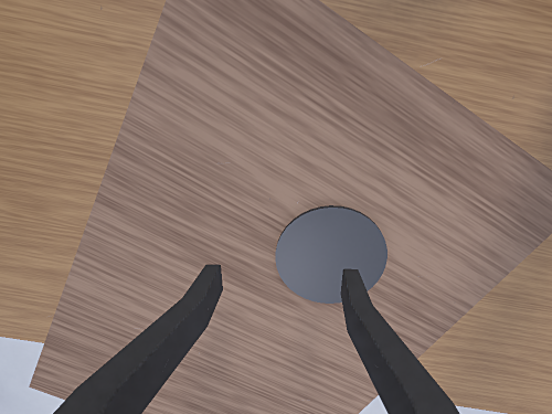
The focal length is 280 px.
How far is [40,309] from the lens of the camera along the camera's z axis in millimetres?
277

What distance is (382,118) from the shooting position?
182 mm

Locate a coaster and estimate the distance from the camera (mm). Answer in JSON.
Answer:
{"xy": [329, 251], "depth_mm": 220}

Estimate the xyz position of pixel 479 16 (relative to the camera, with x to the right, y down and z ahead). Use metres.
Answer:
(0.122, -0.114, 0.155)

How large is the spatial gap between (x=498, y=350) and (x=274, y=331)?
213 millimetres

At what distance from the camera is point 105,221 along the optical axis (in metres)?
0.23

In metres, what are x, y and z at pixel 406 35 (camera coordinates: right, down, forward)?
(0.080, -0.105, 0.163)

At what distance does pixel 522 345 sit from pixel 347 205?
8.74 inches

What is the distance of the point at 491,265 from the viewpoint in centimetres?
21.6

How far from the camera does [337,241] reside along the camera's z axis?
0.22 metres

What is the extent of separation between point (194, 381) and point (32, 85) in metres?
0.29

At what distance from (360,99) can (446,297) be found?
0.18 meters

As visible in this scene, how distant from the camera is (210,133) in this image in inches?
7.79

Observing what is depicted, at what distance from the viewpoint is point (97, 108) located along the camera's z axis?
20.0 cm

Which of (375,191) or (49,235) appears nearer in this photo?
(375,191)

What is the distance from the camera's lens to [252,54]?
176 mm

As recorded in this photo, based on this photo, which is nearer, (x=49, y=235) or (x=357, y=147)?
(x=357, y=147)
